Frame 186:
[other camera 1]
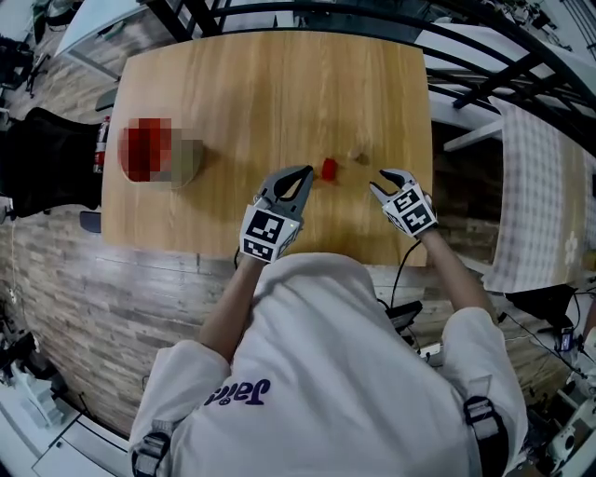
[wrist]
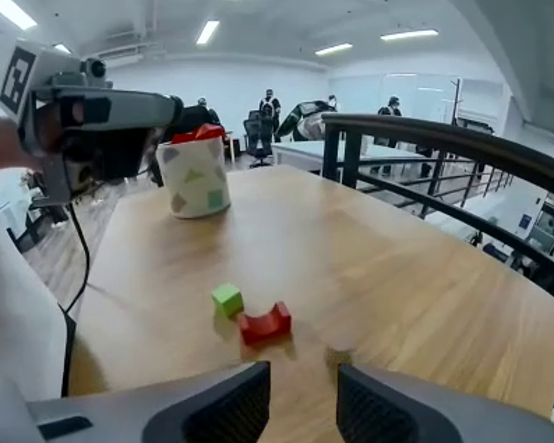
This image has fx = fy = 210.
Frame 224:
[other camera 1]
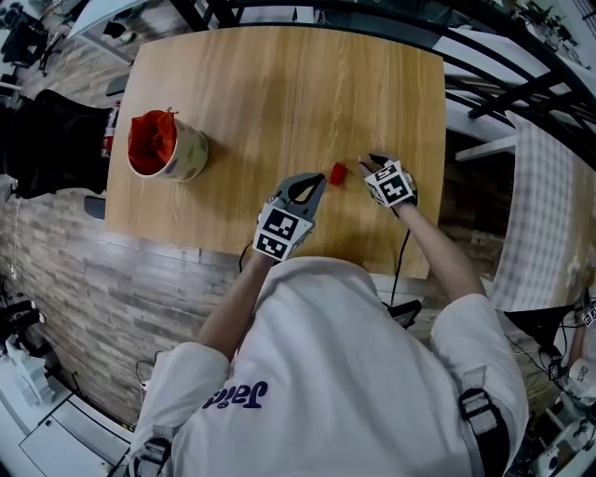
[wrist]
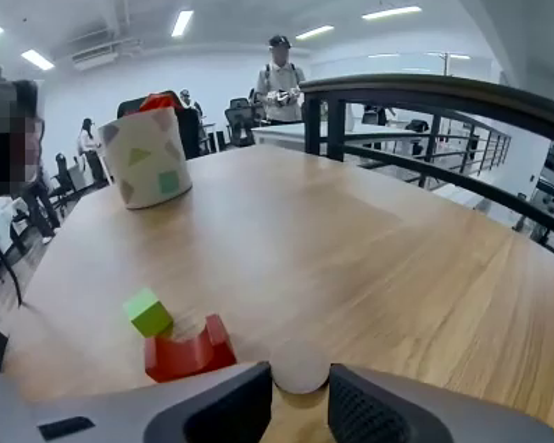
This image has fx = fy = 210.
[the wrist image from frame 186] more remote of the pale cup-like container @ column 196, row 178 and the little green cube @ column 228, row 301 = The pale cup-like container
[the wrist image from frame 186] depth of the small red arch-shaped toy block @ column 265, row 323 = 236 millimeters
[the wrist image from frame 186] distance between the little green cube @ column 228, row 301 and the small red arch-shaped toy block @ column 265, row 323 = 58 millimeters
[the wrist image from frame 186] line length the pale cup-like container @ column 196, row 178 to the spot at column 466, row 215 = 767 millimeters
